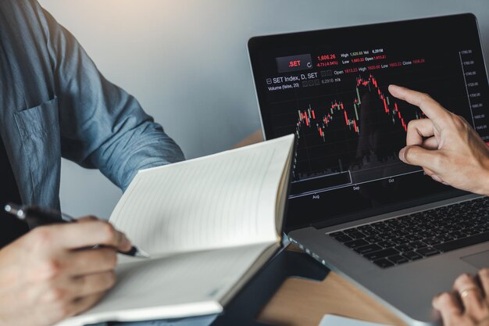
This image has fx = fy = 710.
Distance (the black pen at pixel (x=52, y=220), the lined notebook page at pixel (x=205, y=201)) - 6 inches
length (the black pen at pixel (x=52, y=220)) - 5 inches
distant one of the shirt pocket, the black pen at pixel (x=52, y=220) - the shirt pocket
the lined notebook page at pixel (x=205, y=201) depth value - 27 inches
